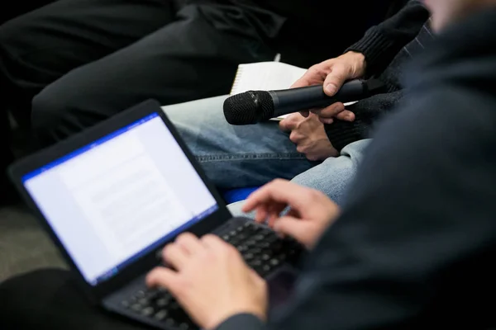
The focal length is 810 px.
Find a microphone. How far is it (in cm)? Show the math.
Location: (292, 101)
Edge pixels: (224, 112), (384, 86)
Size in pixels = √((384 − 224)² + (112 − 86)²) = 162 px
Physical size ≈ 26.7 cm
Distance = focal length × physical size / size in pixels = 810 × 26.7 / 162 = 133.5 cm
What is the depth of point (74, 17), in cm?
180.3
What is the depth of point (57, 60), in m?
1.819
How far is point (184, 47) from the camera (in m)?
1.707
